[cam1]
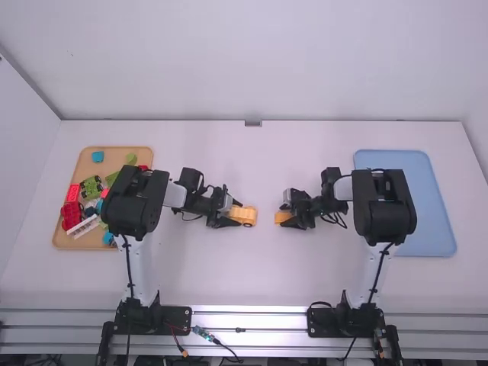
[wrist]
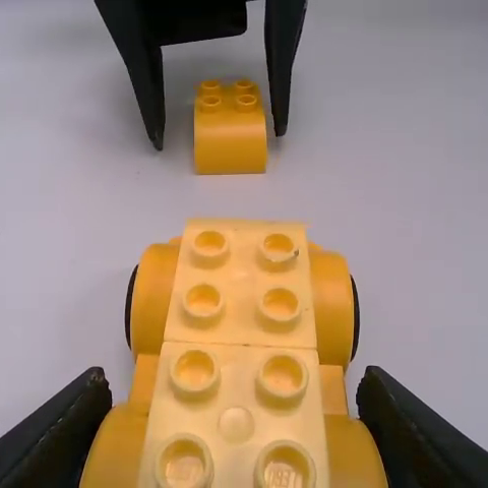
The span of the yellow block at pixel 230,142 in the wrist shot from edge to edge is 3.2cm.
